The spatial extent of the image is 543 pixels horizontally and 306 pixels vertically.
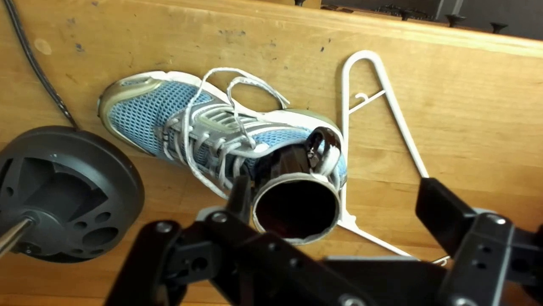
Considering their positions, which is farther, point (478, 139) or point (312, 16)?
point (478, 139)

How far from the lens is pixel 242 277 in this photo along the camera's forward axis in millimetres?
97

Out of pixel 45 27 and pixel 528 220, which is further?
pixel 528 220

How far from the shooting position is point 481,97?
369 mm

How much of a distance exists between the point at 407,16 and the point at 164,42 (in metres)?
0.51

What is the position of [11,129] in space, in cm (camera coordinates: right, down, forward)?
(-30.8, -2.9, 36.6)

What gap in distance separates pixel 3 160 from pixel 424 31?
45.9cm

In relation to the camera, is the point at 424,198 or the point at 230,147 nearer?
the point at 424,198

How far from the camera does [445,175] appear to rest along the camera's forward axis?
42.0cm

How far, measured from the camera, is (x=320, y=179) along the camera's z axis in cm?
24.4

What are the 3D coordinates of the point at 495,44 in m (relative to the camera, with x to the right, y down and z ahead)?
(0.243, -0.121, 0.341)

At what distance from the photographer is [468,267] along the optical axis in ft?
0.28

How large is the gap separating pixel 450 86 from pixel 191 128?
0.967 ft

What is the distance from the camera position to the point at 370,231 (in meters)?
0.46

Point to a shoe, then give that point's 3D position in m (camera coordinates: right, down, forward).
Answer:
(216,120), at (-0.054, -0.032, 0.293)

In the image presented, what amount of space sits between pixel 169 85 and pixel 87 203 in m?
0.17

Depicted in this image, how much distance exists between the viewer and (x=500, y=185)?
432mm

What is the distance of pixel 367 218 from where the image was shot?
0.45 m
